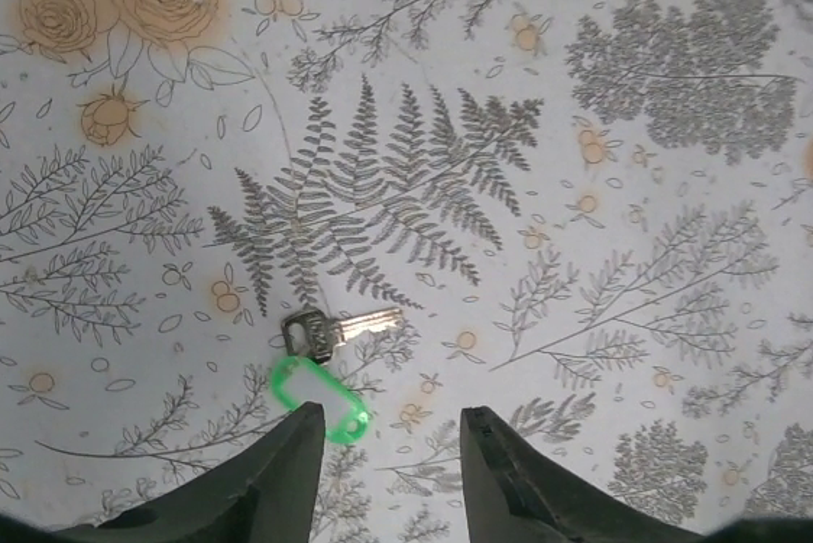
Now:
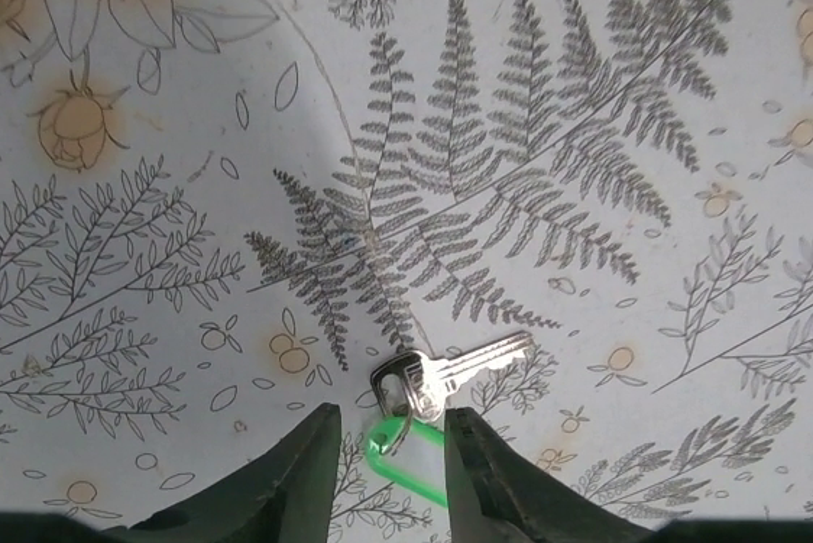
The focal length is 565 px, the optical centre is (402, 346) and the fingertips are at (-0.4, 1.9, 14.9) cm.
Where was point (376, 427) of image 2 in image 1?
[282, 364]
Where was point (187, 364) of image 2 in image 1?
[148, 292]
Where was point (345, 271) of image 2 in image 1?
[274, 244]
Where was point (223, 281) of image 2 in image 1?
[187, 236]
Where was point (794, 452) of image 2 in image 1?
[596, 437]
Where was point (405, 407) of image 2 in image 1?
[305, 351]
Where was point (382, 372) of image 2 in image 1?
[291, 321]
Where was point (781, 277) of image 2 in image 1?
[579, 298]
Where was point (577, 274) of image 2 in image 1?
[437, 273]
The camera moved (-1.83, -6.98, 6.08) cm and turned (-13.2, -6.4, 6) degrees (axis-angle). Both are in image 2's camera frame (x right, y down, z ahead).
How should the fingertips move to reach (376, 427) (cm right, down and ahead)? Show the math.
In image 1: (282, 364)
Lens distortion: small
Without the rotation = (282, 364) rotated by (13.2, 6.4, -6) degrees = (341, 243)
Shift in y = 243 - 427 = -184 px
Pixels from centre = 243 - 346 = -103 px
Depth = (focal length · move down - pixels from centre · move ahead) / shift = (565 · (-6.98) - (-103) · 6.08) / (-184) = (-3943.7 - (-626.24)) / (-184) = -3317.46 / (-184) = 18.0 cm
Right of the camera = (x - centre x) · depth / focal length = (376 - 402) · 18.0 / 565 = -0.8 cm
Down from the camera = (y - centre y) · depth / focal length = (427 - 346) · 18.0 / 565 = 2.6 cm
Offset = (right, down, depth) - fingertips = (-0.8, 2.6, 18.0) - (-0.4, 1.9, 14.9) = (-0.4, 0.7, 3.1) cm
Would closing now pinch that exact spot? no
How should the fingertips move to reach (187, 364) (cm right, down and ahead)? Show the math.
In image 1: (148, 292)
Lens distortion: small
Without the rotation = (148, 292) rotated by (13.2, 6.4, -6) degrees = (200, 185)
Shift in y = 185 - 364 = -179 px
Pixels from centre = 185 - 346 = -161 px
Depth = (focal length · move down - pixels from centre · move ahead) / shift = (565 · (-6.98) - (-161) · 6.08) / (-179) = (-3943.7 - (-978.88)) / (-179) = -2964.82 / (-179) = 16.6 cm
Right of the camera = (x - centre x) · depth / focal length = (187 - 402) · 16.6 / 565 = -6.3 cm
Down from the camera = (y - centre y) · depth / focal length = (364 - 346) · 16.6 / 565 = 0.5 cm
Offset = (right, down, depth) - fingertips = (-6.3, 0.5, 16.6) - (-0.4, 1.9, 14.9) = (-5.9, -1.4, 1.7) cm
Would closing now pinch that exact spot? no
